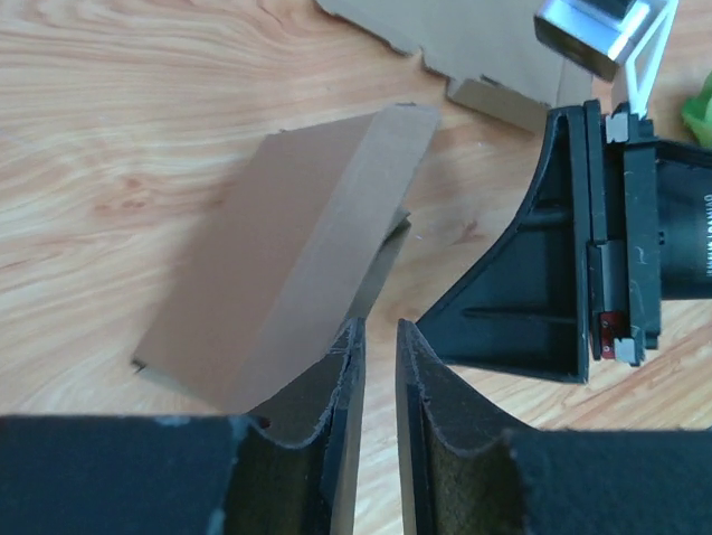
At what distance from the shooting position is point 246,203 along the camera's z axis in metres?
0.237

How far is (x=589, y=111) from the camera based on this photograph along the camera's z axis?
15.8 cm

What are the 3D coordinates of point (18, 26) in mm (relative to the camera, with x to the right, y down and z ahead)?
(-161, -115, 240)

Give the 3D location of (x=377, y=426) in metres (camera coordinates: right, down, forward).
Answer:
(0.012, 0.089, 0.268)

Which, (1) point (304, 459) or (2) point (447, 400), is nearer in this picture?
(1) point (304, 459)

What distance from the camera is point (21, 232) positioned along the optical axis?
22.7 cm

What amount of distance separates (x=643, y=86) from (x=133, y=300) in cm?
23.9

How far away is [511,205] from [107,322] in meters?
0.249

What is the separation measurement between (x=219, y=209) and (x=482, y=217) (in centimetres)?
16.5

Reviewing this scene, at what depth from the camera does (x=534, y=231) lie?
18.1 cm

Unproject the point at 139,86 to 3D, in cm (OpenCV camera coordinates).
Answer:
(-11.1, -9.3, 25.4)

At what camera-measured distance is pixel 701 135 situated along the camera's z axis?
37.4 cm

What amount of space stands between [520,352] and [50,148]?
9.23 inches

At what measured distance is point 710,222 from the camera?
16.0cm

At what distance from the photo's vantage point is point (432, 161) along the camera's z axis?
307 millimetres

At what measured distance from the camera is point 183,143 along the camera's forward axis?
0.844ft

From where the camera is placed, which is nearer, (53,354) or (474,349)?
(474,349)

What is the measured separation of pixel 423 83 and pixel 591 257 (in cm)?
19.2

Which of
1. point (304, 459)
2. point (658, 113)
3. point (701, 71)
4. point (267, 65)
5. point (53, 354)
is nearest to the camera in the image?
point (304, 459)

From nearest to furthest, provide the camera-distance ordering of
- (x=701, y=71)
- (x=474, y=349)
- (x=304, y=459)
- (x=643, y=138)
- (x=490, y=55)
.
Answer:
1. (x=304, y=459)
2. (x=643, y=138)
3. (x=474, y=349)
4. (x=490, y=55)
5. (x=701, y=71)

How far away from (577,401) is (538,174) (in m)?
0.210

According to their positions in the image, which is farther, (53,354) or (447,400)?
(53,354)

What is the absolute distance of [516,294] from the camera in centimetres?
19.0
